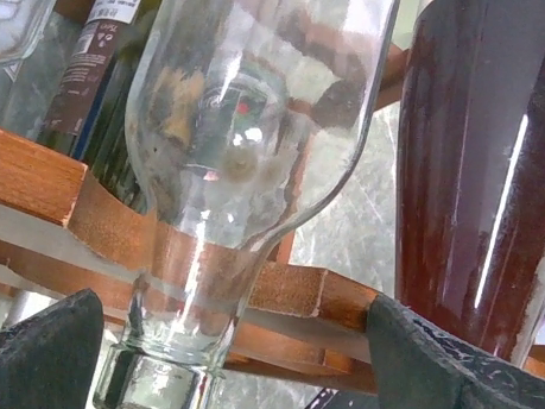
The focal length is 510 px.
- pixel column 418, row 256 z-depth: 17 cm
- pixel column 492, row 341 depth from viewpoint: 16 cm
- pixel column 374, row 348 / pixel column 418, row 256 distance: 5 cm
